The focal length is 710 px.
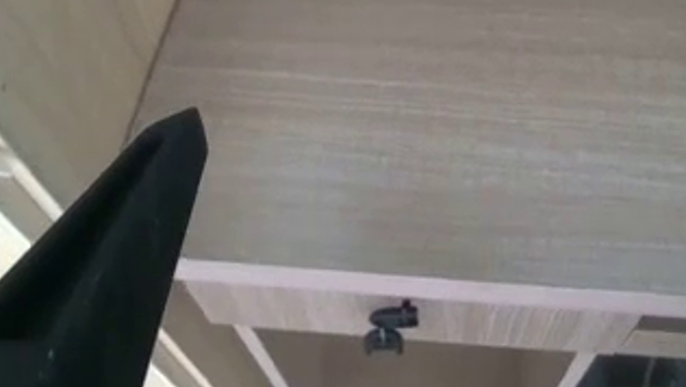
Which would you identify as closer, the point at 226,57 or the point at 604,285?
the point at 604,285

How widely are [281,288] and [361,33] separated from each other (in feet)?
0.544

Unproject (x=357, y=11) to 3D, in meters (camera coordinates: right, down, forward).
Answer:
(0.010, -0.118, 0.462)

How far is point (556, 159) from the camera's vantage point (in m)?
0.395

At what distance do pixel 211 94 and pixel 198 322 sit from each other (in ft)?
0.680

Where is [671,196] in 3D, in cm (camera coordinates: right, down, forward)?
(18.1, 0.2, 37.7)

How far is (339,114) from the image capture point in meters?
0.422

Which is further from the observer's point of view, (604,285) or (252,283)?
(252,283)

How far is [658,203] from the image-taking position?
37.6 centimetres

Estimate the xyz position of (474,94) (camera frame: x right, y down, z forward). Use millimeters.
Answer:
(79, -59, 422)

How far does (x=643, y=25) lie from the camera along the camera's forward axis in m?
0.442

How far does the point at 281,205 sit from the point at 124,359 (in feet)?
0.962

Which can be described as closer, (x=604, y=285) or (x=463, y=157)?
(x=604, y=285)

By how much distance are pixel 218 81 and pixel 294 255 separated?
0.128 metres

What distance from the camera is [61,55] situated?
35.0 centimetres

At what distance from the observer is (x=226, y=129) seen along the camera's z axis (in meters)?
0.421

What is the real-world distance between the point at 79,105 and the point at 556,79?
0.268 metres

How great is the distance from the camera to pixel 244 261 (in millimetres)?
378

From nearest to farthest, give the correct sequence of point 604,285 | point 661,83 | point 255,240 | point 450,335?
point 604,285
point 255,240
point 661,83
point 450,335

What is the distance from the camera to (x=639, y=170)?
1.268 ft

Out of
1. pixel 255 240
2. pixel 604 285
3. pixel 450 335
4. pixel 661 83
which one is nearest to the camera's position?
pixel 604 285

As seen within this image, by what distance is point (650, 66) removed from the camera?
42.5cm

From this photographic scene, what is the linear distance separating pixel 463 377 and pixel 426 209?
1.887ft
